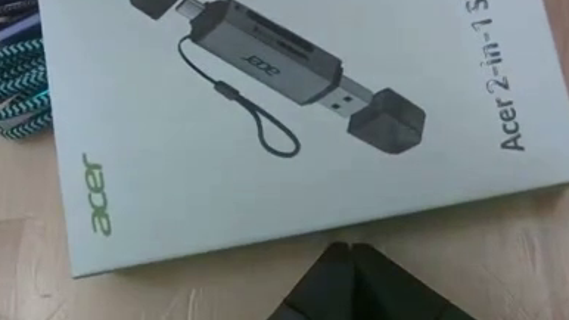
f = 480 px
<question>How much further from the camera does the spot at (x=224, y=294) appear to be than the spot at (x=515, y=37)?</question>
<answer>About 2.3 cm</answer>
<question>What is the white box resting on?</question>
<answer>A light wooden surface</answer>
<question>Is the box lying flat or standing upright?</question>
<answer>Lying flat</answer>
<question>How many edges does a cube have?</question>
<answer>A cube has twelve edges.</answer>
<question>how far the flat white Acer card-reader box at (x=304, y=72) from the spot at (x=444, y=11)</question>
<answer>About 3.2 cm</answer>
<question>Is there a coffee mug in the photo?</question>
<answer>No, there is no coffee mug in view.</answer>
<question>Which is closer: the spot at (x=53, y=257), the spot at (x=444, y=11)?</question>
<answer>The spot at (x=444, y=11)</answer>
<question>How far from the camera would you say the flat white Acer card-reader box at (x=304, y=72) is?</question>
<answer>About 10.5 cm</answer>
